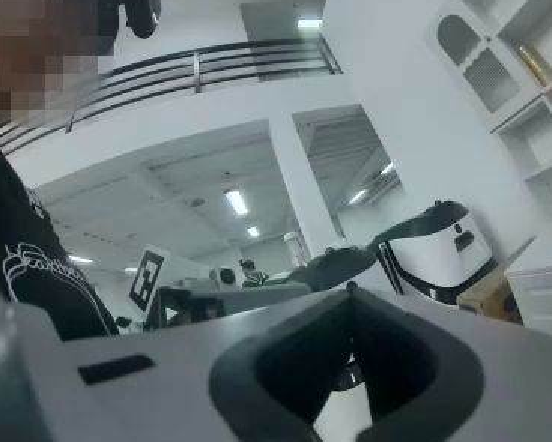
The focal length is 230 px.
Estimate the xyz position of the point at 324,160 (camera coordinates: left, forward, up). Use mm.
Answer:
(-744, 3519, 975)

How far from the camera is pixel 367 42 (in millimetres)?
1575

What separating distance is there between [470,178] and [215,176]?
2908mm

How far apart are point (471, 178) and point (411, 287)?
809mm

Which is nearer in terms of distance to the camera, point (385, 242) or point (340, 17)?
point (385, 242)

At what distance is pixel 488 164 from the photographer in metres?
0.904

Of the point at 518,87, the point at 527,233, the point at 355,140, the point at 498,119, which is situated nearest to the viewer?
the point at 518,87

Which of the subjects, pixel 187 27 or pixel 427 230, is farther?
pixel 187 27

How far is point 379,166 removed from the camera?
4.073 metres

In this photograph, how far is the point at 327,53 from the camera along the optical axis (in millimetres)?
2377

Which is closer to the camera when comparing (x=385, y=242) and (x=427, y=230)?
(x=427, y=230)

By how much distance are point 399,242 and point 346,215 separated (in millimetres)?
4998

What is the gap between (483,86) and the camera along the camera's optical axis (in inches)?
22.59

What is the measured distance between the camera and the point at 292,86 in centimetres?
201.0

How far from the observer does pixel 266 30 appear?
9.857 ft

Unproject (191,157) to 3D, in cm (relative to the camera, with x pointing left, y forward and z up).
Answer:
(96.5, 256.5, 67.9)

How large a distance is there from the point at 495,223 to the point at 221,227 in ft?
15.381

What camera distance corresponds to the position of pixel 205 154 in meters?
2.593

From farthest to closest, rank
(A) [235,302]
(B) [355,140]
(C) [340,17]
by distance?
1. (B) [355,140]
2. (C) [340,17]
3. (A) [235,302]

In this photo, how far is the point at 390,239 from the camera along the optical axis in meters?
1.148

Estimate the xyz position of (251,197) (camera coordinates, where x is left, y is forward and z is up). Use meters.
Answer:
(0.414, 3.999, 0.390)

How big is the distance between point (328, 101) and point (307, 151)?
94.4 cm

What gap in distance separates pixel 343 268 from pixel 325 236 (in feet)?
2.673
